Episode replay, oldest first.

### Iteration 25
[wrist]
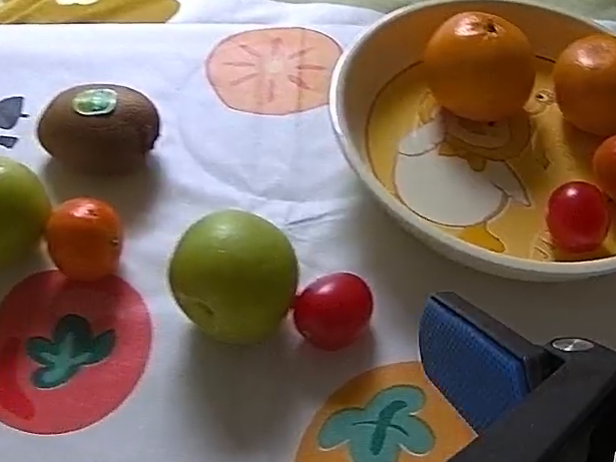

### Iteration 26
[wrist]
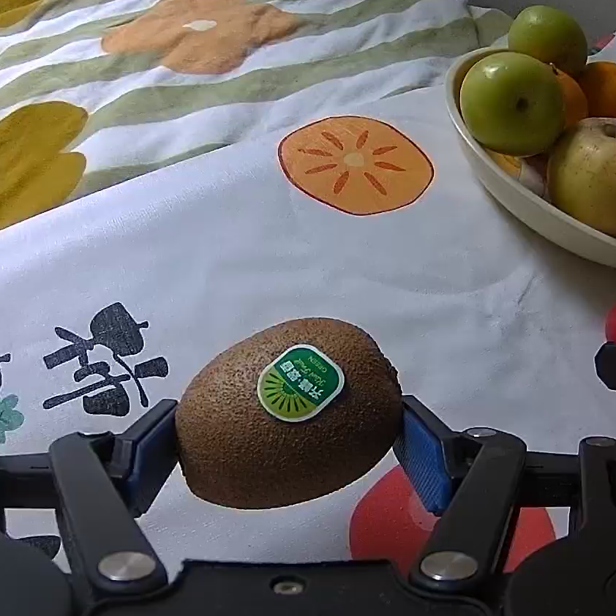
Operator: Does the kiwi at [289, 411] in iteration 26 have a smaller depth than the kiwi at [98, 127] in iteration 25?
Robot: Yes
